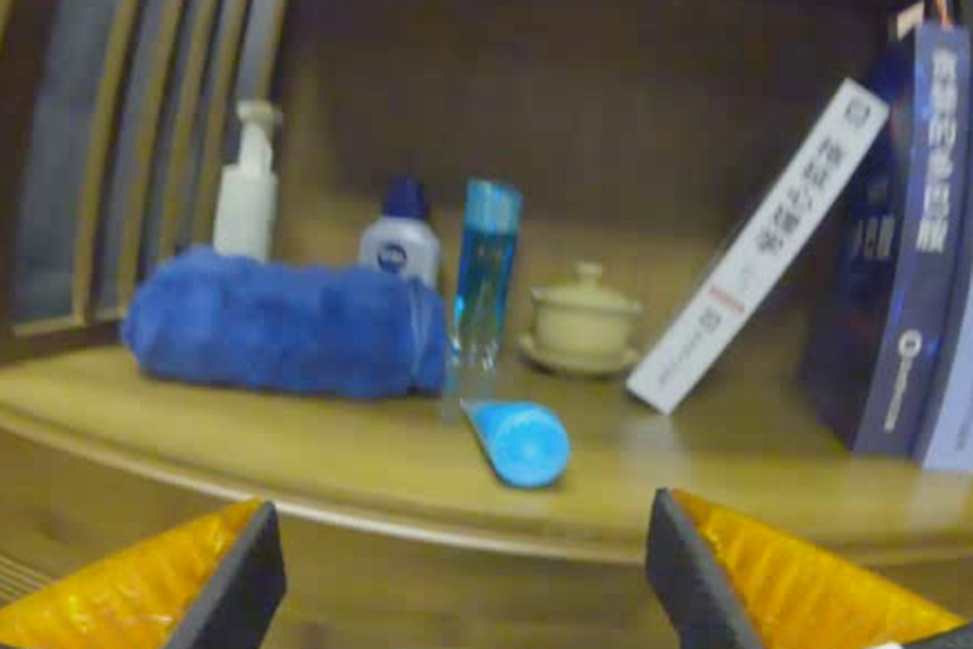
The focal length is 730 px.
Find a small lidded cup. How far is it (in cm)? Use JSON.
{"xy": [583, 316], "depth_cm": 47.5}
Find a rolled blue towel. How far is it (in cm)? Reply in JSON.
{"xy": [287, 323], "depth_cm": 34.8}
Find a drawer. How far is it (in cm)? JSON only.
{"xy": [372, 647], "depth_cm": 23.2}
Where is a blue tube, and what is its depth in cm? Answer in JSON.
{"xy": [518, 441], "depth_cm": 26.4}
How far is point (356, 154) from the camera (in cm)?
59.5
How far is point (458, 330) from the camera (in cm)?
51.1
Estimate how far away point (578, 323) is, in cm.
47.6
